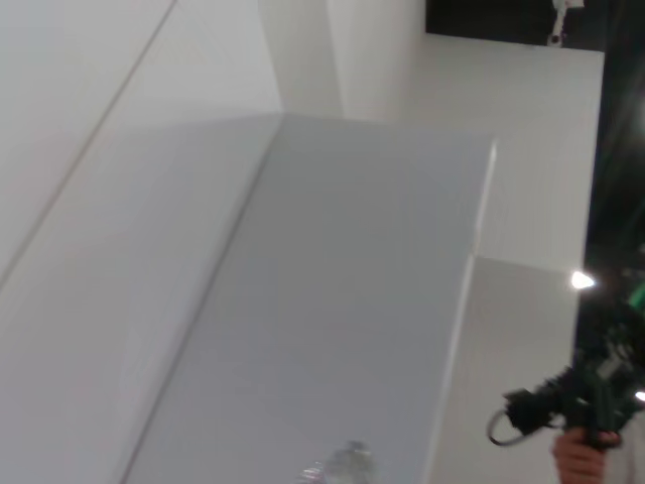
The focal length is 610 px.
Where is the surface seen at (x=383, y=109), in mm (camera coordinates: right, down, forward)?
(222, -446, 2020)

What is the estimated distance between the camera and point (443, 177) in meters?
1.021

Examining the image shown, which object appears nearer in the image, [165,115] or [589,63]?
[165,115]

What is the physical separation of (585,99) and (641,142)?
1.518 m

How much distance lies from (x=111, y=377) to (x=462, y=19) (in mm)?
2179

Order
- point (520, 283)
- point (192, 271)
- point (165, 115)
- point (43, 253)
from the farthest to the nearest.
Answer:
point (520, 283)
point (192, 271)
point (165, 115)
point (43, 253)

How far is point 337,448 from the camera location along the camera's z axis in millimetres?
832

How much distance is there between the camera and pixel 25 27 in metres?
0.525

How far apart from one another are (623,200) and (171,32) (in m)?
3.796

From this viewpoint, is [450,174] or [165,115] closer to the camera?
[165,115]

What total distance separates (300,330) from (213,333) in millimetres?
134

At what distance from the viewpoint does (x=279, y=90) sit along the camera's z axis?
1.110m

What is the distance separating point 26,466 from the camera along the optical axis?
639mm

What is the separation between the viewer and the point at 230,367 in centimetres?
90.3

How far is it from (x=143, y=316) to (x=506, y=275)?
4.580 ft

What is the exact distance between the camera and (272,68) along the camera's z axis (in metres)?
1.041

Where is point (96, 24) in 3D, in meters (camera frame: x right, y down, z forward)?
(-0.215, -0.216, 0.608)

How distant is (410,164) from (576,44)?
1721mm

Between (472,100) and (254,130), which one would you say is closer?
(254,130)

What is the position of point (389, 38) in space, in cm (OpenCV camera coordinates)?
(22.4, -63.0, 188.5)

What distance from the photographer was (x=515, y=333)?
1839mm

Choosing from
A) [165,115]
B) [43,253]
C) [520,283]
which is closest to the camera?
[43,253]

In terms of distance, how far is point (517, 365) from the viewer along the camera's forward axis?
1.790m
